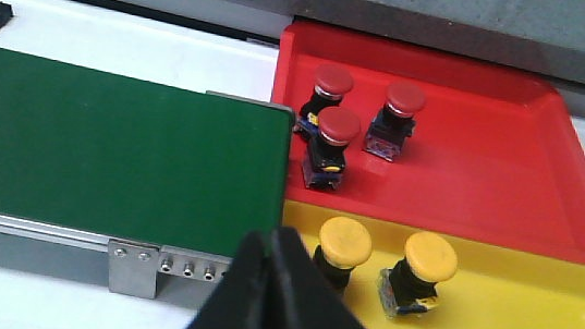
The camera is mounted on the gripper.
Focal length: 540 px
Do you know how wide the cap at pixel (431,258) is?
About 37 mm across.
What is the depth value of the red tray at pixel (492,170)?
About 554 mm.
